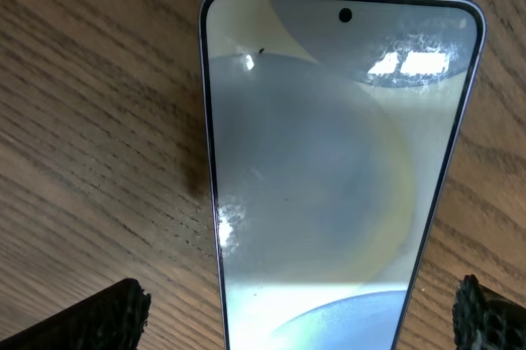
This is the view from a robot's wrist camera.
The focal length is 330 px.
For a straight-on approach to the phone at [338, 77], what lateral and vertical repositioning does the gripper need first?
Answer:
10 millimetres right, 59 millimetres up
how far do I still have to push forward to be even with the phone
Answer:
roughly 22 millimetres
